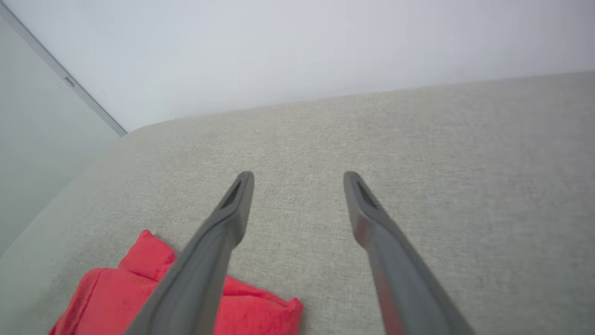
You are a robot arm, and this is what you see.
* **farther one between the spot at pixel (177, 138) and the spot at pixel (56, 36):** The spot at pixel (56, 36).
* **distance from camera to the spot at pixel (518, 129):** 23 cm.
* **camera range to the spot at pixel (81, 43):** 68 cm.
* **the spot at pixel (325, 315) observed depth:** 16 cm.
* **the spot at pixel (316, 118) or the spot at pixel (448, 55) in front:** The spot at pixel (316, 118).
